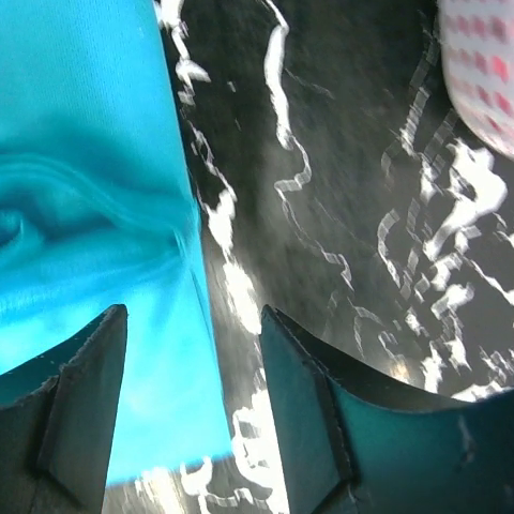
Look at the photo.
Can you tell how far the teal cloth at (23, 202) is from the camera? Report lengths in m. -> 0.167 metres
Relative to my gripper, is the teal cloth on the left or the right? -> Left
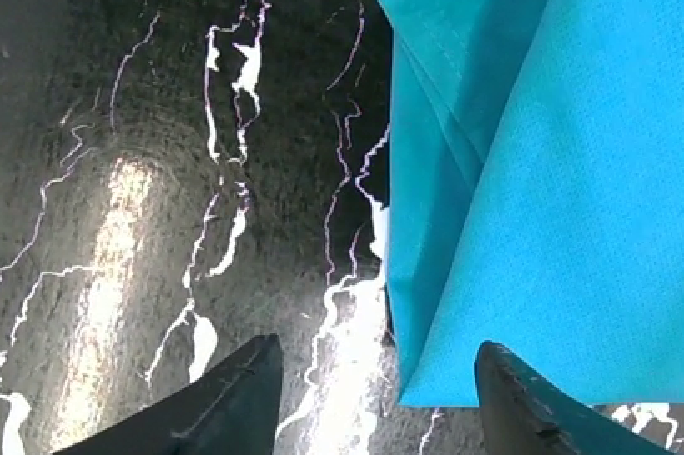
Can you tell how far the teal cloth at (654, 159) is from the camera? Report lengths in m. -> 0.178 metres
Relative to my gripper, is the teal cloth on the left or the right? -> Right
